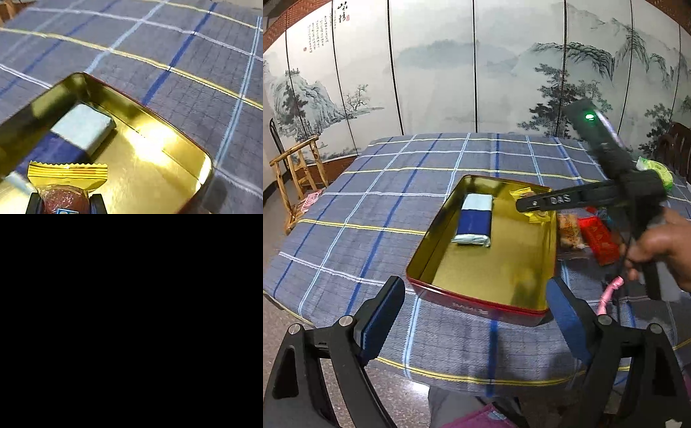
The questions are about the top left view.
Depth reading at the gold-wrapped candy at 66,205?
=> 0.098m
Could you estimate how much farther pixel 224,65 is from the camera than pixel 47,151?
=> 0.099m
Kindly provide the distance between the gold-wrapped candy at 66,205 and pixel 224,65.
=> 0.296m
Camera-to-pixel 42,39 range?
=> 0.420m
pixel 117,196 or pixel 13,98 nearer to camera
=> pixel 117,196
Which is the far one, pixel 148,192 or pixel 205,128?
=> pixel 205,128
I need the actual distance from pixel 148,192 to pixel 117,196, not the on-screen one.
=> 0.029m
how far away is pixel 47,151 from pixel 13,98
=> 0.138m
